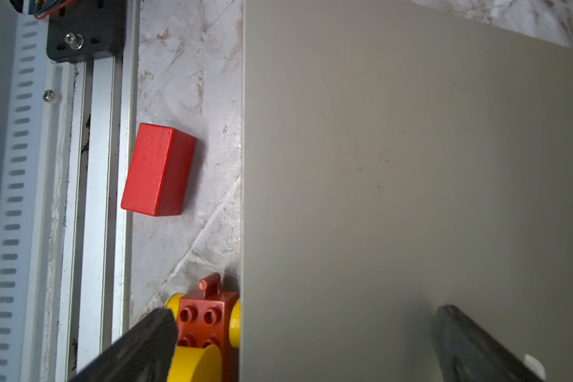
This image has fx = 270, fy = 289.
The depth of the red block at (157, 178) is 18.8 centimetres.
Measured left/right from the fingertips, the red block at (157, 178) sits 10.3 centimetres left.
